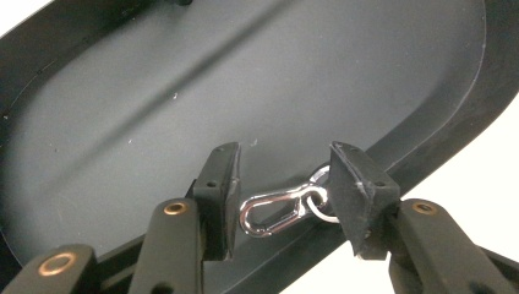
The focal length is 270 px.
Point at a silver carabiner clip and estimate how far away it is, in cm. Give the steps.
Position in the image: (307, 190)
Endpoints: (282, 189), (296, 222)
Apparent size = sqrt((296 - 282)^2 + (222 - 189)^2) = 36 px
Actual size: about 1.9 cm
Depth = focal length * actual size / apparent size = 270 * 1.9 / 36 = 14.2 cm
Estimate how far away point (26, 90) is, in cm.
13.3
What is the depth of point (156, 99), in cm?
13.9
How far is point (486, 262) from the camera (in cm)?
5.2
